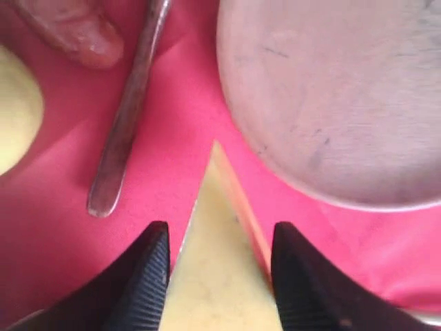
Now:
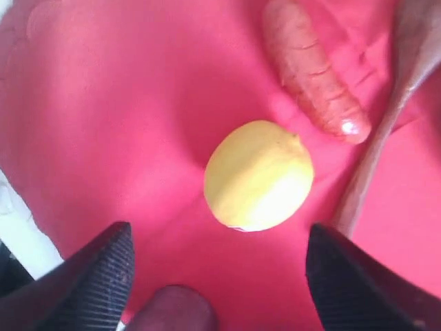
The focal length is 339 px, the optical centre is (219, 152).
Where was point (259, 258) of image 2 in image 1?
[18, 222]
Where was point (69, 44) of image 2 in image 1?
out of view
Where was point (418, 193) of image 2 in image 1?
[195, 135]
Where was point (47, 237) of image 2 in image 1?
out of view
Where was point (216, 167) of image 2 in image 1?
out of view
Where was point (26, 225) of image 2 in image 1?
out of view
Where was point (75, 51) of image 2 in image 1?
out of view
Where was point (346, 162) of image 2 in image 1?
[106, 95]
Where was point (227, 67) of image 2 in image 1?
out of view
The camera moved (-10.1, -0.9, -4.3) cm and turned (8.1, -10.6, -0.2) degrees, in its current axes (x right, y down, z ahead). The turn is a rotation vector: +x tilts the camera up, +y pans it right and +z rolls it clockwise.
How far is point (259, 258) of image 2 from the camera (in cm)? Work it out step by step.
In image 1: (18, 222)
Lens distortion: small
With the camera's turn undone = (18, 222) rotated by (-8.1, 10.6, 0.2) degrees = (89, 265)
Shift in x = 89 - 259 = -170 px
Pixels from centre = 89 - 219 = -130 px
Depth = (focal length * move right - pixels from centre * move ahead) / shift = (339 * (-10.1) - (-130) * (-4.3)) / (-170) = (-3423.9 - 559) / (-170) = -3982.9 / (-170) = 23.4 cm
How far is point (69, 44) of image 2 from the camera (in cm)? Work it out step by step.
In image 1: out of view, so can't triangulate
Estimated depth: about 23.5 cm
